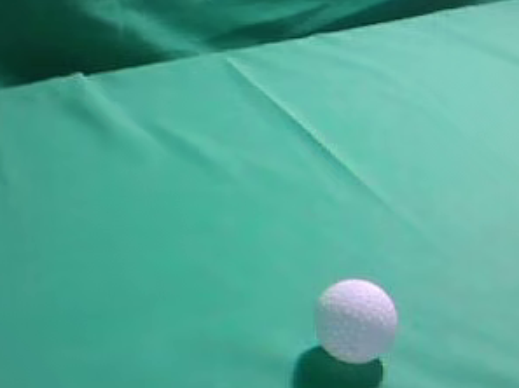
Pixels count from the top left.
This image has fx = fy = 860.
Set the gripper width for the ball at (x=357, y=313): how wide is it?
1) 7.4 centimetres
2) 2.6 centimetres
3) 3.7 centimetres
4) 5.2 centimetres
3
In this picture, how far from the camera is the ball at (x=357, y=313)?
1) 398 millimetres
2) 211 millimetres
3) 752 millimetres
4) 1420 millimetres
1
